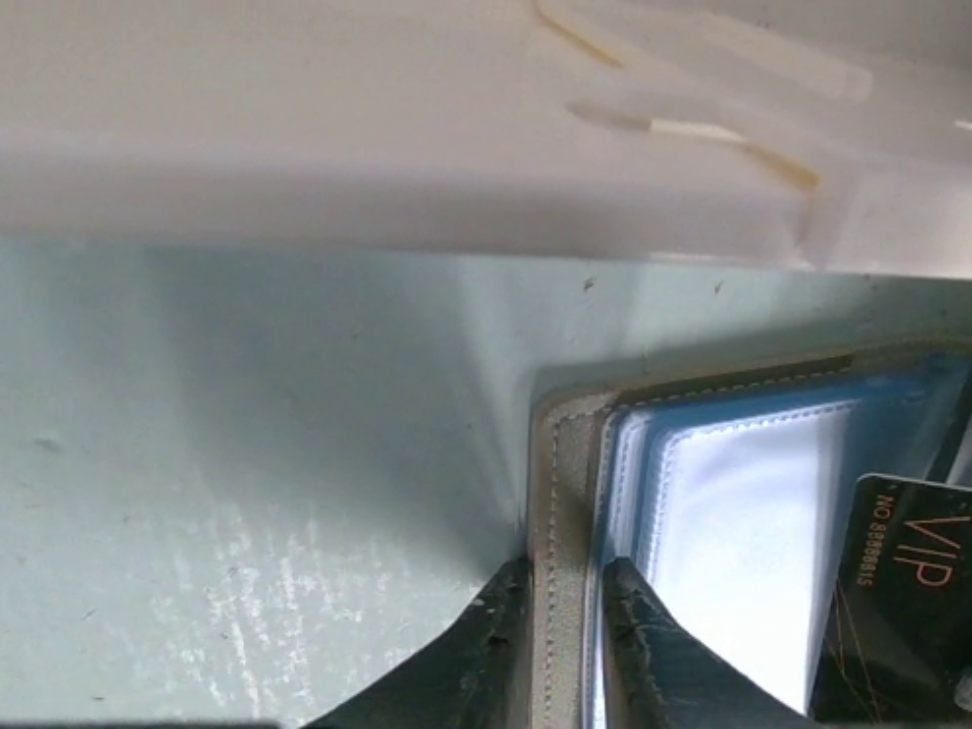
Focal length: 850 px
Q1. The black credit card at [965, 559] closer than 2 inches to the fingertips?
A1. no

